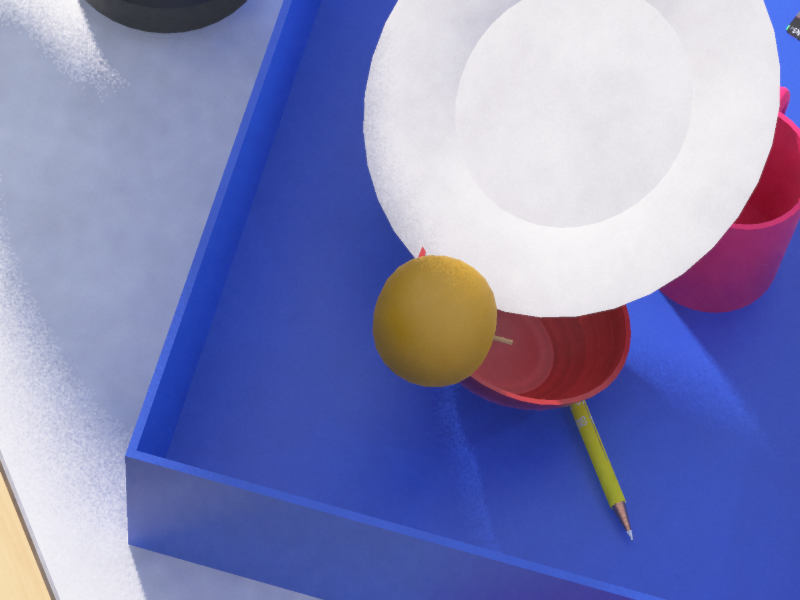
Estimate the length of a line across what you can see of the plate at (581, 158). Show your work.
Actual size ≈ 22.5 cm
Opposite edges: (367, 158), (766, 158)
Apparent size = 766 − 367 = 399 px
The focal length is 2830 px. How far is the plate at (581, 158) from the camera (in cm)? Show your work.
Depth = focal length × actual size / apparent size = 2830 × 22.5 / 399 = 159.6 cm
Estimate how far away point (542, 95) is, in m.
1.53
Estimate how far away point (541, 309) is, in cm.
149.7
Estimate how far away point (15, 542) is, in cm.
228.2
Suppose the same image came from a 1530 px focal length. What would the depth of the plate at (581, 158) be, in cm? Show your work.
Depth = focal length × actual size / apparent size = 1530 × 22.5 / 399 = 86.3 cm
